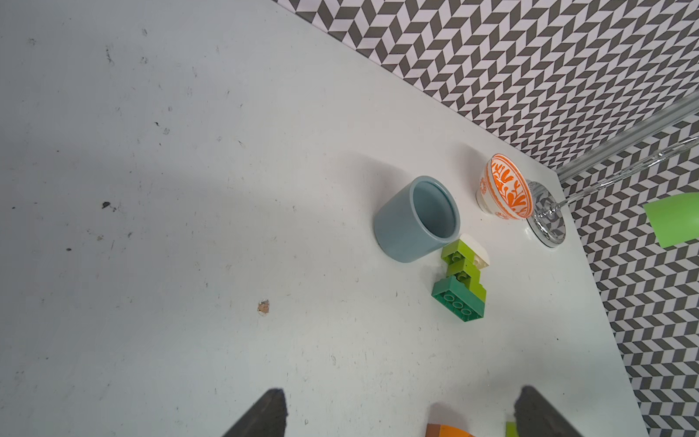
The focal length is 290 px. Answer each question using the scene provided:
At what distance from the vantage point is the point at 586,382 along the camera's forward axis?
0.464 meters

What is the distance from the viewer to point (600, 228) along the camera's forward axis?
709mm

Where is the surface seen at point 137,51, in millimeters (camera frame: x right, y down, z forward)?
(-190, -143, 301)

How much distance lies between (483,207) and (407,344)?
0.283 meters

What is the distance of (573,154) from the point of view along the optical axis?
2.409 ft

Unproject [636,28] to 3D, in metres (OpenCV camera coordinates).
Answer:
(0.504, -0.316, 0.461)

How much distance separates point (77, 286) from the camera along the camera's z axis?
0.699 ft

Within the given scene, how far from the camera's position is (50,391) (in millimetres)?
189

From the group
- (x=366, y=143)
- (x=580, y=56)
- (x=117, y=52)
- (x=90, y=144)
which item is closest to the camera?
(x=90, y=144)

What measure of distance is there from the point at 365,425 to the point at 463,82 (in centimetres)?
55.1

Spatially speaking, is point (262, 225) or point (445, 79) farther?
point (445, 79)

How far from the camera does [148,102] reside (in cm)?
28.6

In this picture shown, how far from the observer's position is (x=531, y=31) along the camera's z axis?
1.538 feet

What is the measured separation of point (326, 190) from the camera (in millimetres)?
346

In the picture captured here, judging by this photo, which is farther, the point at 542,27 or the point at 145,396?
the point at 542,27

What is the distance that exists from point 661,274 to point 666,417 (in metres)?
0.297

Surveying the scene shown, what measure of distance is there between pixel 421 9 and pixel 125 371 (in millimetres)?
520

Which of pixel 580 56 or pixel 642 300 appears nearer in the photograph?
pixel 580 56

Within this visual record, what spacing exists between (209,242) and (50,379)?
0.113 m

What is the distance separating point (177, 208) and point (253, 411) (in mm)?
218

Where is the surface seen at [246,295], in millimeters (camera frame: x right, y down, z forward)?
(-85, 62, 259)

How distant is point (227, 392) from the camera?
8.88 inches

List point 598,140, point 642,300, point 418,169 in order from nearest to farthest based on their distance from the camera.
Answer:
point 418,169, point 642,300, point 598,140
